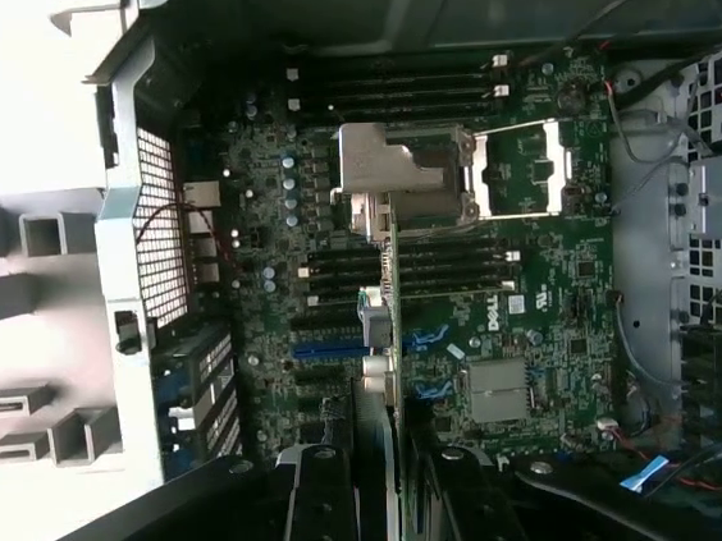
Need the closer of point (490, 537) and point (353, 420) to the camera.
Point (490, 537).
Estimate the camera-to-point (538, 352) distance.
15.0in.
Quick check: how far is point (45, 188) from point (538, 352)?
15.4in.
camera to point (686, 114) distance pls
13.7in.
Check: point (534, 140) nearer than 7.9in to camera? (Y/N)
N.
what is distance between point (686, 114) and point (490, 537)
14.6in.
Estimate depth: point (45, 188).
14.6in.
